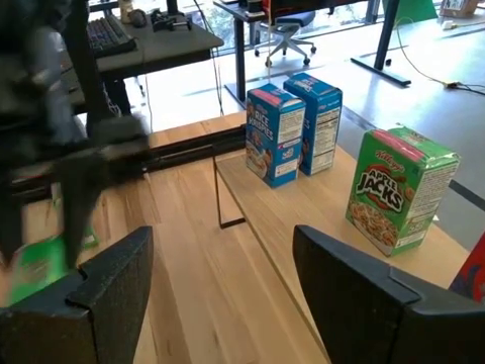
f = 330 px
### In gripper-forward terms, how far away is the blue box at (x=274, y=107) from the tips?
30.5 cm

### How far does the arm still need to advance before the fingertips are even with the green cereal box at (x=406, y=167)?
18.7 cm

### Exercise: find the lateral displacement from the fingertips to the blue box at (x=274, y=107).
8.3 cm to the right

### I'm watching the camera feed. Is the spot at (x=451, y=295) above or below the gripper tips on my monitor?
below

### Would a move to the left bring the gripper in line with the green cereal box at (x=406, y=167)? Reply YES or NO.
NO

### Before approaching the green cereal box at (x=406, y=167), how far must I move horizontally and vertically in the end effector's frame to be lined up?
18.1 cm to the right; 3.6 cm down

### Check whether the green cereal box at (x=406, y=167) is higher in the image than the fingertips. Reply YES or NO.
YES

